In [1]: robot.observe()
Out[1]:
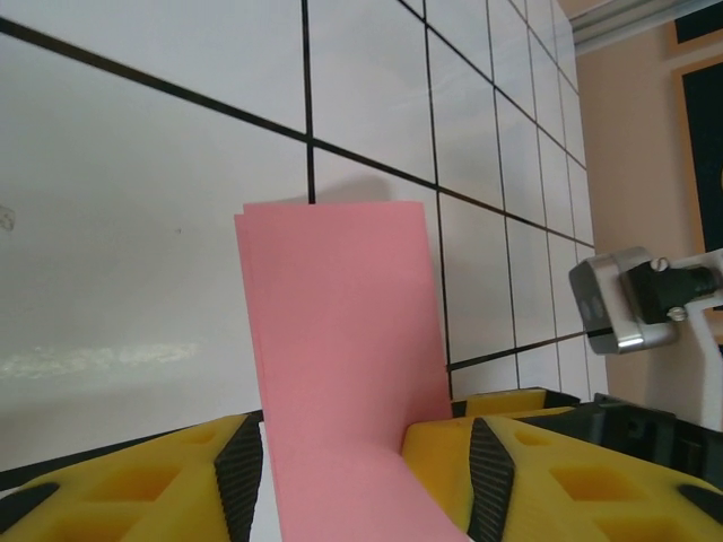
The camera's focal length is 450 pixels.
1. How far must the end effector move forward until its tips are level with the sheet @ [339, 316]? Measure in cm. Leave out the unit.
8
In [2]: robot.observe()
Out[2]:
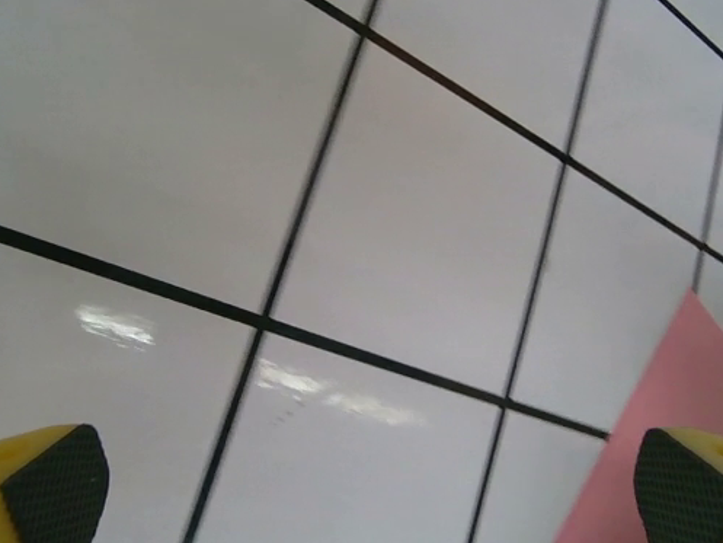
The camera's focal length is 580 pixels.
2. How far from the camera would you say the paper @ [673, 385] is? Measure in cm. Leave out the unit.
26
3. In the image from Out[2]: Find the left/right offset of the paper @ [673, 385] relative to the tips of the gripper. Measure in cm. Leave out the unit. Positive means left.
-14
